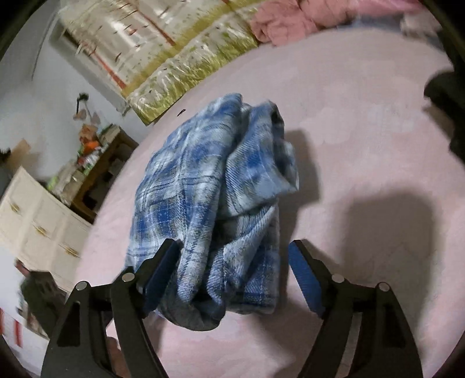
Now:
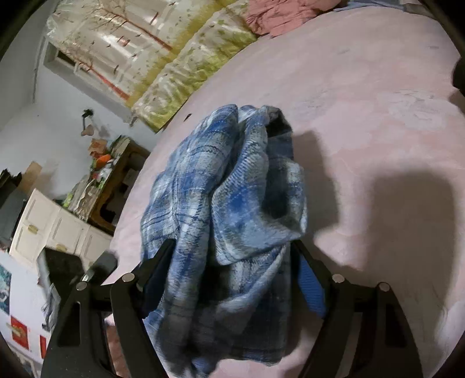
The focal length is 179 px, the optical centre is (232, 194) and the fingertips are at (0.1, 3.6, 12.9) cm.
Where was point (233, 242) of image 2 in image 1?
[247, 192]
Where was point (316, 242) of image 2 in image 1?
[298, 218]
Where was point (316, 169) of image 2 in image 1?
[302, 157]
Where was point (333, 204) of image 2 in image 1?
[315, 184]
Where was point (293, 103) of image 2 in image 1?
[286, 104]
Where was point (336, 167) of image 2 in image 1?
[319, 155]
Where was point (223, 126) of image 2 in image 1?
[232, 110]
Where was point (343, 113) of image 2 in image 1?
[328, 116]
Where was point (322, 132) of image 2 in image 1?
[309, 130]
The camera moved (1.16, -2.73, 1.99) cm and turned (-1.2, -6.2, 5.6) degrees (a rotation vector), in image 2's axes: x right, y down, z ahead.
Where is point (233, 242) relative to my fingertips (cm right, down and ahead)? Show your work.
Match in image 1: (247, 192)
Lens distortion: small
Corrected for the turn = (247, 192) rotated by (1.2, 6.2, -5.6) degrees = (266, 186)
Parallax in y = 186 - 242 = -56 px
Pixels from centre = 186 - 194 = -8 px
Depth = (focal length * move down - pixels from centre * move ahead) / parallax = (179 * (-2.73) - (-8) * 1.99) / (-56) = (-488.67 - (-15.92)) / (-56) = -472.75 / (-56) = 8.4 cm
Right of the camera = (x - centre x) * depth / focal length = (233 - 232) * 8.4 / 179 = 0.0 cm
Down from the camera = (y - centre y) * depth / focal length = (242 - 194) * 8.4 / 179 = 2.3 cm
Offset = (right, down, depth) - fingertips = (0.0, 2.3, 8.4) - (0.1, 3.6, 12.9) = (-0.1, -1.3, -4.5) cm
Would closing now pinch that exact spot? no
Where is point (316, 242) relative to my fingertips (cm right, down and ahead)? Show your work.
Match in image 1: (298, 218)
Lens distortion: too large to triangulate
Depth ~ 11.1 cm
Right of the camera ~ 5.9 cm
Down from the camera ~ 3.4 cm
Offset = (right, down, depth) - fingertips = (5.9, 3.4, 11.1) - (0.1, 3.6, 12.9) = (5.8, -0.2, -1.8) cm
Would closing now pinch that exact spot? no
